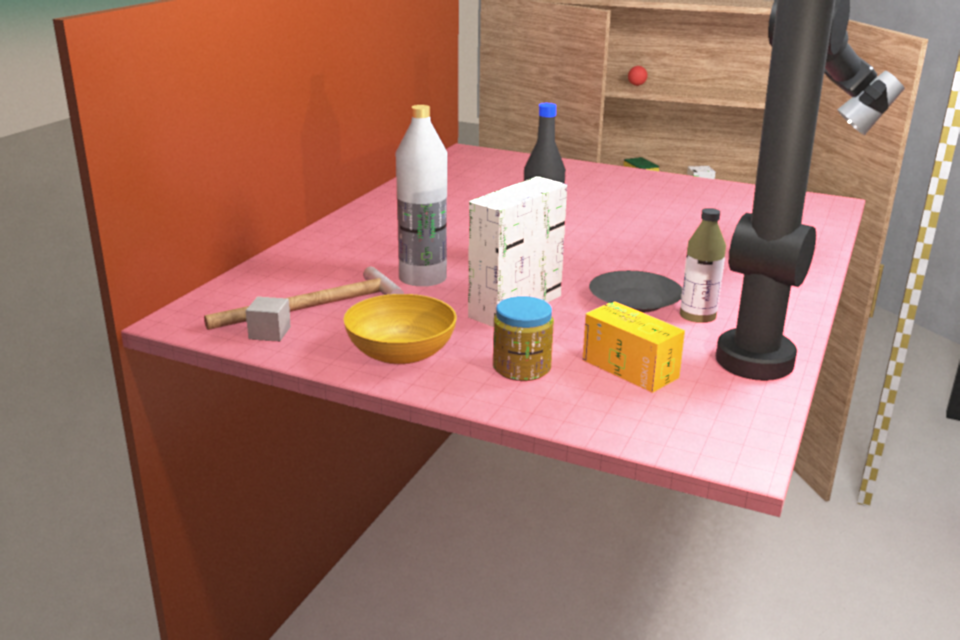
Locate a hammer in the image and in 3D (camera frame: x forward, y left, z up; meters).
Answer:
(315, 298), at (1.609, 0.277, 0.036)

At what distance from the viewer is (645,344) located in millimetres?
1361

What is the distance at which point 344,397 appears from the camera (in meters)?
1.389

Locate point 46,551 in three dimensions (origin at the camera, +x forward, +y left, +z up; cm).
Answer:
(241.4, 109.4, -58.4)

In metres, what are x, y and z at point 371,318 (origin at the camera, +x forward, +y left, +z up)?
(1.514, 0.172, 0.002)

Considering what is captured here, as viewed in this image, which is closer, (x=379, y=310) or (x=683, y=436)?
(x=683, y=436)

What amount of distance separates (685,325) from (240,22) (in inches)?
36.26

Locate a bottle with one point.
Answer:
[703, 270]

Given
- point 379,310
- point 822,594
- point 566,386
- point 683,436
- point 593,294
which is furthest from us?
point 822,594

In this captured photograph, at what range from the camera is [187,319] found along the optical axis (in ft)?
5.164

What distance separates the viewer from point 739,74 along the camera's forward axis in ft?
9.009

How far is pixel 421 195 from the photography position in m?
1.633

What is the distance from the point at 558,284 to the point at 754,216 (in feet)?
1.339

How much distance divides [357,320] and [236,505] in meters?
0.649

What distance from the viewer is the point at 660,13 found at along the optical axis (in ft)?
8.982

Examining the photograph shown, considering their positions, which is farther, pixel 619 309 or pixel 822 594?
pixel 822 594

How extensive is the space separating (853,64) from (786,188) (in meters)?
0.397

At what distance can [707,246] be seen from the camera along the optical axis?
1.534m

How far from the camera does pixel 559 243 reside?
1626 millimetres
